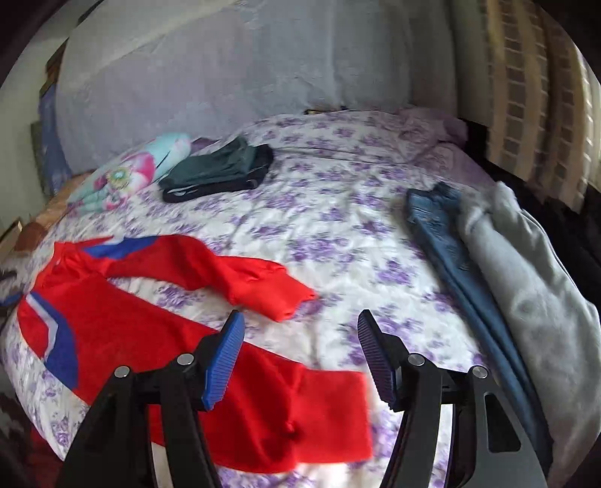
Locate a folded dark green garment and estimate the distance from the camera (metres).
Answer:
[221,173], 0.470 metres

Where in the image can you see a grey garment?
(526, 281)

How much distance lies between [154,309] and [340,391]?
218 millimetres

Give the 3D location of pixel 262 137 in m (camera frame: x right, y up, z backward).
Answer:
(-0.122, 0.370, -0.650)

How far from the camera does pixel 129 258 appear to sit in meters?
0.309

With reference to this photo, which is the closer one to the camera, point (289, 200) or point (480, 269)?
point (480, 269)

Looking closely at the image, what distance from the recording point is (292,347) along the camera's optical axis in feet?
0.645

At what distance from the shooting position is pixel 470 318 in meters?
0.183

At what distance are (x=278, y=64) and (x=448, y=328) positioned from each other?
0.811 metres

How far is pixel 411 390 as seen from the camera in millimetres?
62

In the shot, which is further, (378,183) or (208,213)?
(378,183)

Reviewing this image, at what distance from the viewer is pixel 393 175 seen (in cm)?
48.2

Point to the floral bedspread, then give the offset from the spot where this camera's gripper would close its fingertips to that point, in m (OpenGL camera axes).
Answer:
(338, 225), offset (0.054, 0.083, -0.217)

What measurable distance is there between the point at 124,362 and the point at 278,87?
802 mm

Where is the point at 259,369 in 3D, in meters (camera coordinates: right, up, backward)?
(-0.035, -0.093, -0.172)

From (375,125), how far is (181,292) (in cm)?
68.5

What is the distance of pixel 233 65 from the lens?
58.2 centimetres

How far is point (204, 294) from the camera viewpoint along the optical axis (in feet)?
0.842

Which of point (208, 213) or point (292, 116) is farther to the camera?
point (292, 116)

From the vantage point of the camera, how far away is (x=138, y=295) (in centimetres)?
25.1
